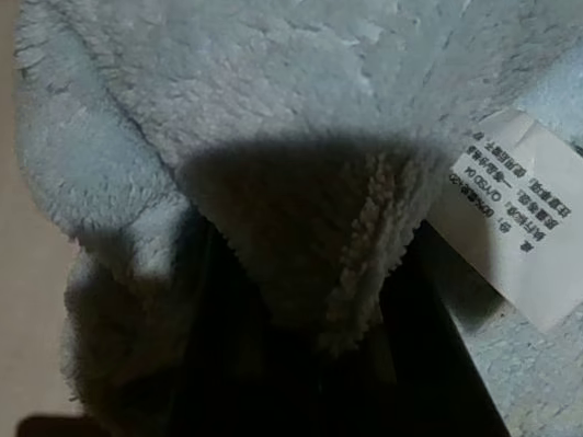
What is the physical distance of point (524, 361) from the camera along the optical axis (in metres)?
0.134

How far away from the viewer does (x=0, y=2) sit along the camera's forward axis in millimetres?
158

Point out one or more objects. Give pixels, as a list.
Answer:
- white label (550, 217)

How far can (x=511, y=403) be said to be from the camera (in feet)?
0.435

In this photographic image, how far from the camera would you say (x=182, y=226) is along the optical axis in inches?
4.72
